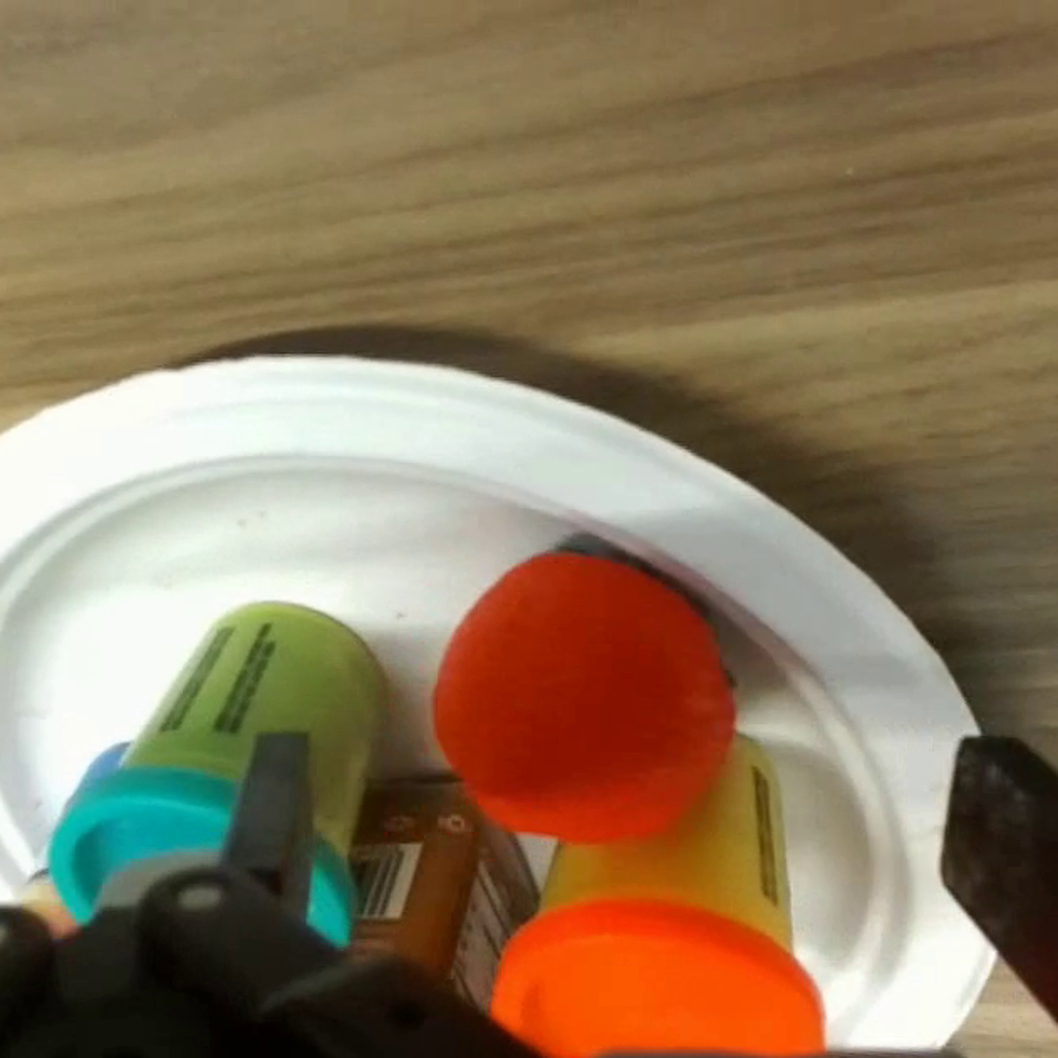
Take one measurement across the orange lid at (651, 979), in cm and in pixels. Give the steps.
Actual size ≈ 4.5 cm
Edges: (496, 986), (805, 974)
Size in pixels = √((805 − 496)² + (986 − 974)²) = 309 px
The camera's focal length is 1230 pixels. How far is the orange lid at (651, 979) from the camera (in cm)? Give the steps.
Depth = focal length × actual size ÷ size in pixels = 1230 × 4.5 ÷ 309 = 17.9 cm
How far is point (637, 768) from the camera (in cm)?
18.1
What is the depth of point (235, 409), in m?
0.18
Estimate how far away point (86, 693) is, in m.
0.26
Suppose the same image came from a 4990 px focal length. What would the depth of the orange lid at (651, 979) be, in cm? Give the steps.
Depth = focal length × actual size ÷ size in pixels = 4990 × 4.5 ÷ 309 = 72.7 cm
